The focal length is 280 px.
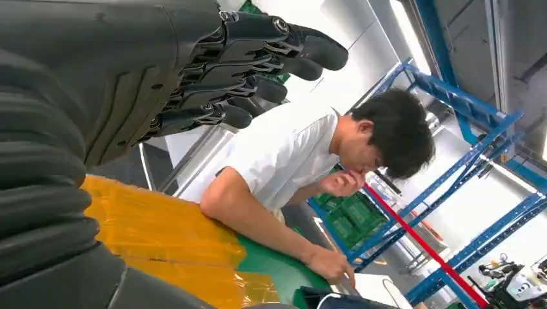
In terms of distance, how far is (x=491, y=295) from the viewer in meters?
3.100
